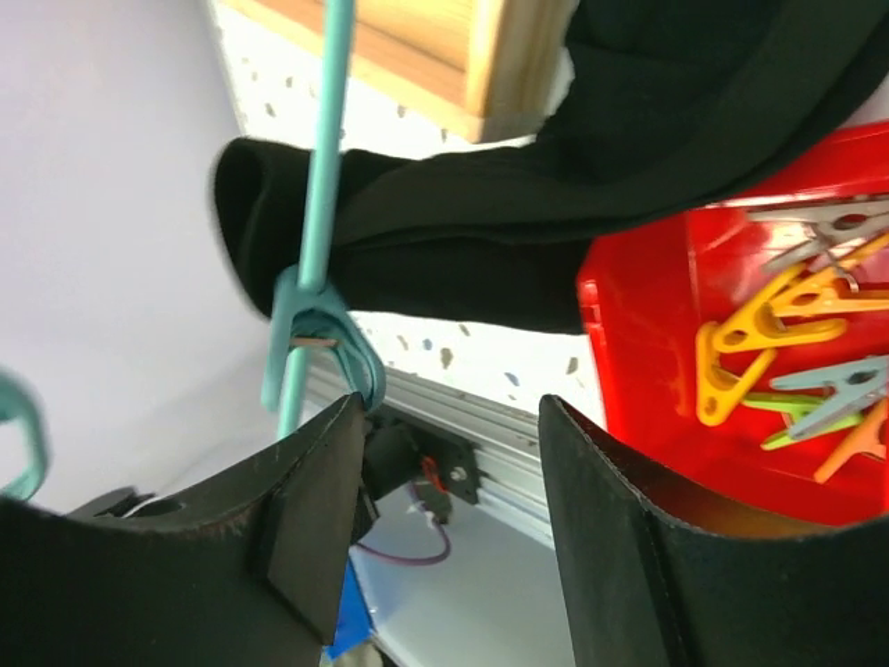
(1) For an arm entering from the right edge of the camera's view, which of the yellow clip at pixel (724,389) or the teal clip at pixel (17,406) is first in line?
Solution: the yellow clip
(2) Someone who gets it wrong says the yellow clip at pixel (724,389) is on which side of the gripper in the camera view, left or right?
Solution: left
